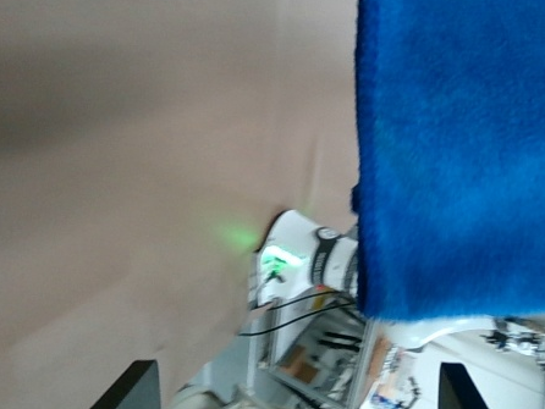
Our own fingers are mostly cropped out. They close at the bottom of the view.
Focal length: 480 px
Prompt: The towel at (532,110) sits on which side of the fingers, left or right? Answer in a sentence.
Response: With the gripper as reference, the towel at (532,110) sits to the right.

